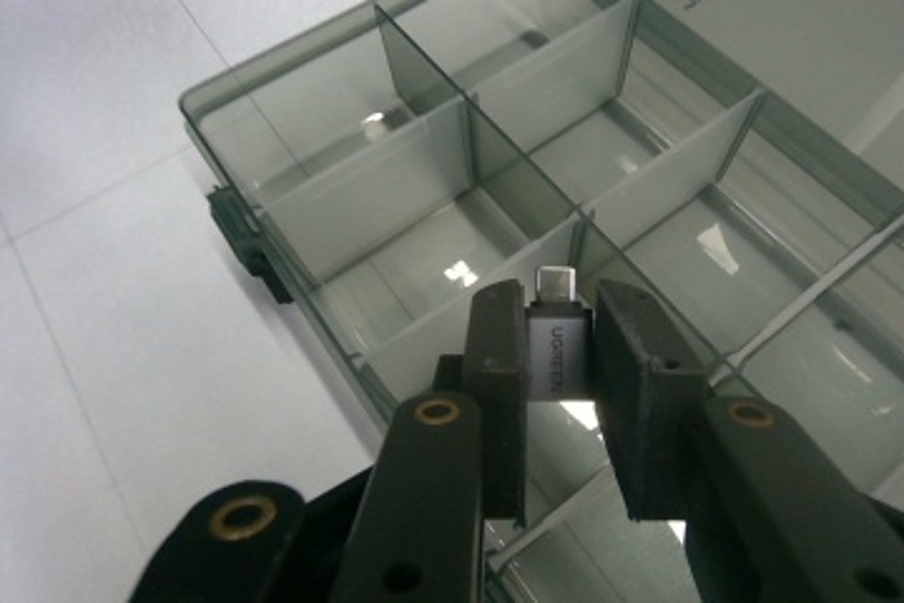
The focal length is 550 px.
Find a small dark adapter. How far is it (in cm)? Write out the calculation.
Position in the image: (558, 317)
Endpoints: (558, 267), (558, 398)
Apparent span = 398 - 267 = 131 px
True span ~ 2.3 cm
Depth = focal length * true span / apparent span = 550 * 2.3 / 131 = 9.7 cm
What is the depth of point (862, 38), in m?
0.21
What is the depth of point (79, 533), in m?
0.14
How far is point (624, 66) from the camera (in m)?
0.18
